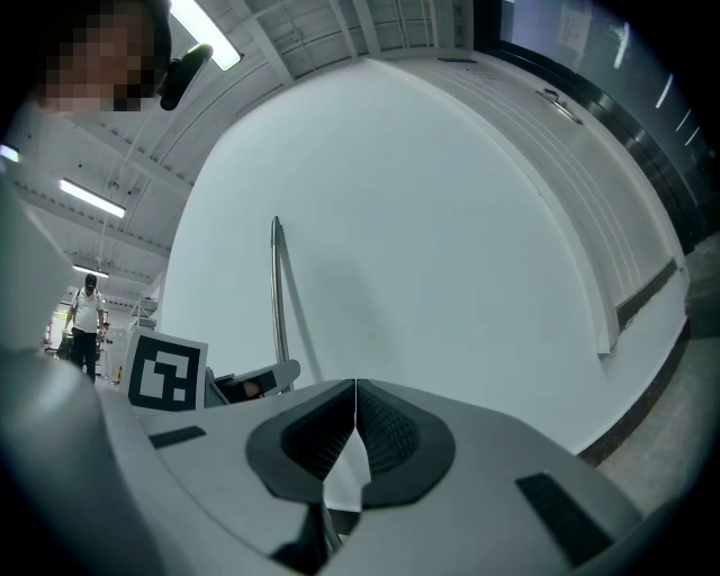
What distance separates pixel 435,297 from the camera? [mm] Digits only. 269
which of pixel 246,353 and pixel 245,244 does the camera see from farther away pixel 245,244
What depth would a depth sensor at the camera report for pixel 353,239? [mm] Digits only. 327
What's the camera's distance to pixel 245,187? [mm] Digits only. 485
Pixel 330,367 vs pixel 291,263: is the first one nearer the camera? yes
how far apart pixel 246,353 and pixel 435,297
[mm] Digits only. 418
